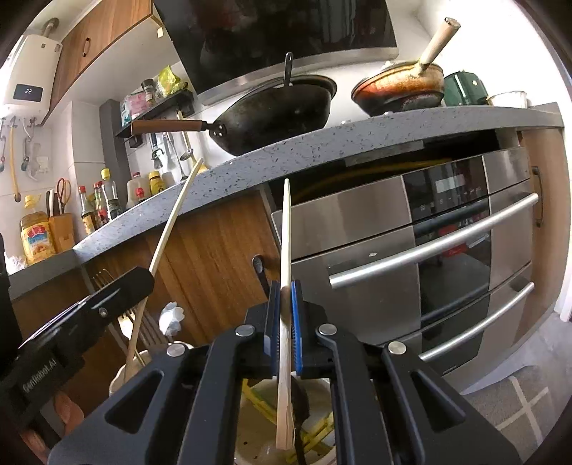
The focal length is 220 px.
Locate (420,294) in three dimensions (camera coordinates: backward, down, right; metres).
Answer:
(-0.317, 0.104, 0.238)

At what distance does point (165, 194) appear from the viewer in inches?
11.02

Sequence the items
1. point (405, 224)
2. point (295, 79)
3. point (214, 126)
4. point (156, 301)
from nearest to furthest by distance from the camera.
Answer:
point (405, 224) < point (156, 301) < point (295, 79) < point (214, 126)

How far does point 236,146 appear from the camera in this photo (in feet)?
1.679

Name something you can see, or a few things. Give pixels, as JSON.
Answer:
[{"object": "yellow oil bottle", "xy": [36, 234]}, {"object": "white water heater", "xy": [30, 79]}]

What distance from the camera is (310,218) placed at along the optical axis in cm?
30.3

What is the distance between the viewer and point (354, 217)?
29.7cm

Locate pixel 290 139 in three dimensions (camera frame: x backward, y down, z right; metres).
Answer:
(-0.253, -0.117, 0.009)

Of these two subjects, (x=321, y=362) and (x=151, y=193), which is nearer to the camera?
(x=321, y=362)

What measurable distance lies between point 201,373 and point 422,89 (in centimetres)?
65.5

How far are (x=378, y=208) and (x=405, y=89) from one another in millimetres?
385

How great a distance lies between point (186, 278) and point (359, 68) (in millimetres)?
1008

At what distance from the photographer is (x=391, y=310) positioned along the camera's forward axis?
0.326 metres

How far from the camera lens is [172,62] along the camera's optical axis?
708mm

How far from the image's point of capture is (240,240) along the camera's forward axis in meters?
0.316

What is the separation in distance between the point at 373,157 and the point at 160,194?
37.1 centimetres

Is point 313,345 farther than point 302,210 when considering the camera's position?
No

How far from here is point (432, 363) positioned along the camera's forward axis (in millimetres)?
337
